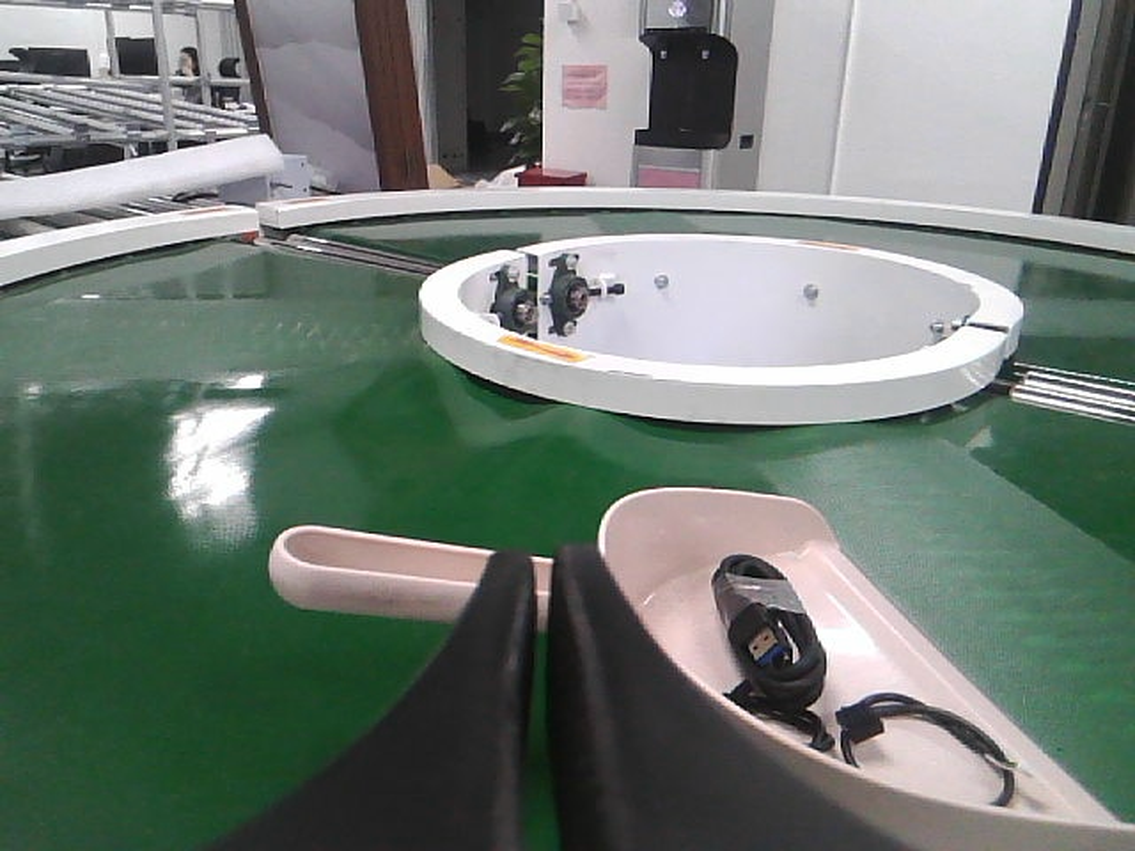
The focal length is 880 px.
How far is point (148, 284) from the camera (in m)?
1.016
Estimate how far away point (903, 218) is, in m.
1.541
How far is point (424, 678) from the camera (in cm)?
8.4
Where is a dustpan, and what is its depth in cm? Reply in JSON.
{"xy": [710, 550], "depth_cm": 44.8}
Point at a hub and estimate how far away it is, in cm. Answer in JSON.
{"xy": [727, 328], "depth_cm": 116.2}
